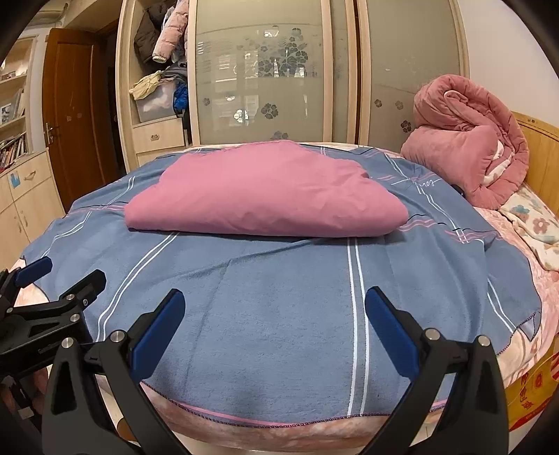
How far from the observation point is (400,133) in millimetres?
1073

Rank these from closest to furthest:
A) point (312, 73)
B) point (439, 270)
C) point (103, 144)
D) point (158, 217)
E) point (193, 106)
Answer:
1. point (439, 270)
2. point (158, 217)
3. point (312, 73)
4. point (193, 106)
5. point (103, 144)

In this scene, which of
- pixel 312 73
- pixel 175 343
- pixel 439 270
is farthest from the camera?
pixel 312 73

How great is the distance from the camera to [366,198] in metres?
0.332

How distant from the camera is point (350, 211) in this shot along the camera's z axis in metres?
0.325

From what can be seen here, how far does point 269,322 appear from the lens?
8.68 inches

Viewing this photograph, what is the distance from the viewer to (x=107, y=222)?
0.372 m

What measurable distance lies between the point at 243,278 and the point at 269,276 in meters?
0.035

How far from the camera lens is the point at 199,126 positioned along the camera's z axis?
1.125m

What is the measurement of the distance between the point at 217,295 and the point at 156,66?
1705 millimetres

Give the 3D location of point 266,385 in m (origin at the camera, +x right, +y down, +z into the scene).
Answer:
(-0.010, 0.146, 0.163)

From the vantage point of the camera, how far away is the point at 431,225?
35.8 centimetres

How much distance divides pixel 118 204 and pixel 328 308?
1.786 ft

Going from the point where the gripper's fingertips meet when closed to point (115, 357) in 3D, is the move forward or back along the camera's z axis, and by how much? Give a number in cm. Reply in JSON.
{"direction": "back", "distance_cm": 8.0}

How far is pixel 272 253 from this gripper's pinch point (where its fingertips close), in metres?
0.184

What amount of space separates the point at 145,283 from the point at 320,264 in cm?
24.3

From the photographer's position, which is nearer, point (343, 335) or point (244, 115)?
point (343, 335)

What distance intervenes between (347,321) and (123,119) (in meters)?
1.653

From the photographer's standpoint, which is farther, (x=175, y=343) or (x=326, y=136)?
(x=326, y=136)

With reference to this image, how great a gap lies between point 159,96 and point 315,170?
1.322 meters

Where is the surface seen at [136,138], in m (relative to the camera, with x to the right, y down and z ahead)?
(-1.003, -0.645, 1.203)

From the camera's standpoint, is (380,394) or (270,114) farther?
(270,114)

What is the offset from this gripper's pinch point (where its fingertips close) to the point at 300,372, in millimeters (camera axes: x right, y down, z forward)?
(21, 101, 43)

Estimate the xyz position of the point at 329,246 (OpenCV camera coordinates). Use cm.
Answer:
(8.2, 2.7, 33.1)

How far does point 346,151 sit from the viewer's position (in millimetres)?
926

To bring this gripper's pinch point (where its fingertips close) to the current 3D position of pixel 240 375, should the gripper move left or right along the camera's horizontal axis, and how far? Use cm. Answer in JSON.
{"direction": "left", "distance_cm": 3.5}

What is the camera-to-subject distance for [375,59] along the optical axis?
844mm
